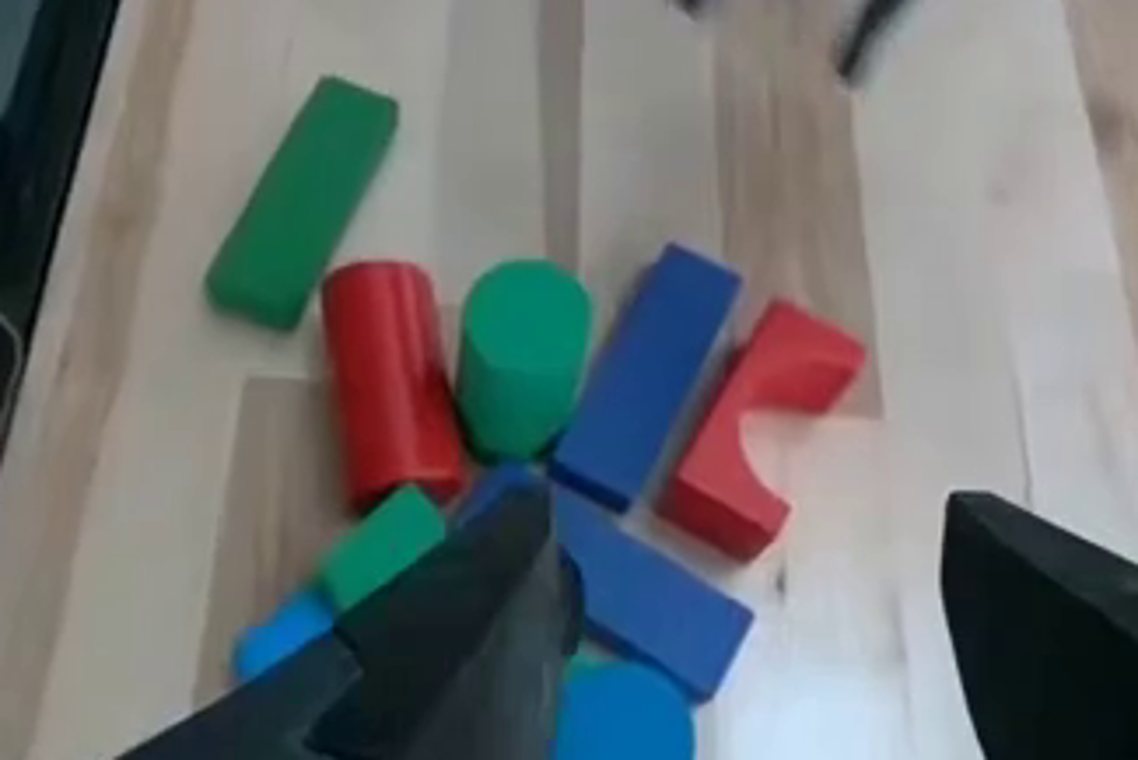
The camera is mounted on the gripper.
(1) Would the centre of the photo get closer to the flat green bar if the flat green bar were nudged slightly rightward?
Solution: yes
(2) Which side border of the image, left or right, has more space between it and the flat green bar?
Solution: right
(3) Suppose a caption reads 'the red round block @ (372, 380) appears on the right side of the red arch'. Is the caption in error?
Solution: yes
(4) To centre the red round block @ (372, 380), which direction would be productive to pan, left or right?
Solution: left
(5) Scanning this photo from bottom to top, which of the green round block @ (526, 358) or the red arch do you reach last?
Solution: the green round block
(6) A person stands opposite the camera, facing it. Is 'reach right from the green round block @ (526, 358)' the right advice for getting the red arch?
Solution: no
